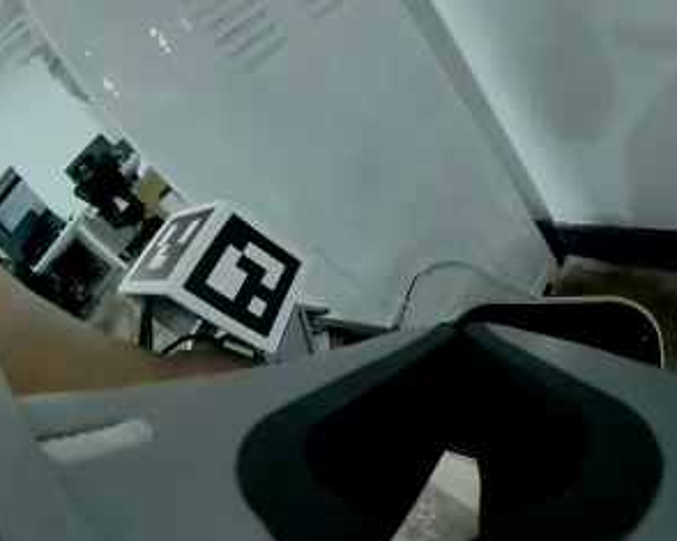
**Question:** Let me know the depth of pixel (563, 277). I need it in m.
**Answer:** That's 0.486m.

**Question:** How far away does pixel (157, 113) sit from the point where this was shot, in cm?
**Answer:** It's about 24.4cm away.

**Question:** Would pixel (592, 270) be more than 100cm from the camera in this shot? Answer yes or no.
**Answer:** No.

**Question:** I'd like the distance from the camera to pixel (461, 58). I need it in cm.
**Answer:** The camera is 31.3cm from pixel (461, 58).

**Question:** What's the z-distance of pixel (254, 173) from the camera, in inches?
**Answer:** Somewhere near 11.3in.

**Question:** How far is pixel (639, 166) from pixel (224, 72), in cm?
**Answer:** roughly 41.4cm

